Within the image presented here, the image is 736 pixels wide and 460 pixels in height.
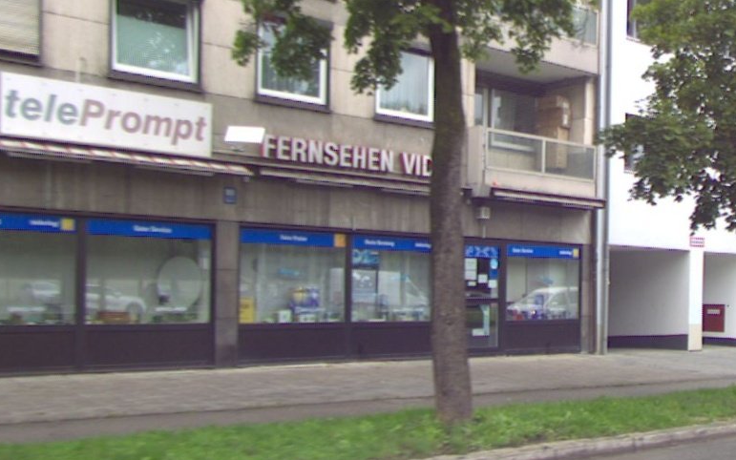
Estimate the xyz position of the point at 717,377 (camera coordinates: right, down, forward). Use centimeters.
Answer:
(613, 247, 1590)

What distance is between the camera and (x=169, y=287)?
50.7ft

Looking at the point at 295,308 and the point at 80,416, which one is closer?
the point at 80,416

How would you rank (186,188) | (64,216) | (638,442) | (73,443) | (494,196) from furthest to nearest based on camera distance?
(494,196)
(186,188)
(64,216)
(638,442)
(73,443)

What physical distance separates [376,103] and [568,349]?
6.62 metres

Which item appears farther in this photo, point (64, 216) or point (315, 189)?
point (315, 189)

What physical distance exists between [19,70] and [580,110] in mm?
11321

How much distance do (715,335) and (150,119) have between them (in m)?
16.5

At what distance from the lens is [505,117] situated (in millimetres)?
21272

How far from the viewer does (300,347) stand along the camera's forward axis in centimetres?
1606

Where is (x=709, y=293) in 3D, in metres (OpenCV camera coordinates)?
(9.24, 1.63, 24.69)

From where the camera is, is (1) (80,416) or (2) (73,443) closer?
(2) (73,443)

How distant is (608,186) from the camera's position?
2025 cm

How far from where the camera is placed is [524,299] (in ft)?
63.5

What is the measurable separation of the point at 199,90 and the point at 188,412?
6.09 metres

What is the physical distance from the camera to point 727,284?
79.5 ft

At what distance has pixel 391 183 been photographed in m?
16.8

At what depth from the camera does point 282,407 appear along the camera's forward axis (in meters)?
11.0

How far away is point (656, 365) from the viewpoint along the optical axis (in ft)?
57.8

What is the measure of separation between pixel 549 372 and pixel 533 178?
4.46 metres

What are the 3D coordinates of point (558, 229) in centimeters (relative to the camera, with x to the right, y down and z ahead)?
(399, -1, 1953)

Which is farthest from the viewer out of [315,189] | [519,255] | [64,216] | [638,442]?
[519,255]

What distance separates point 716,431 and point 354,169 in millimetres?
7846
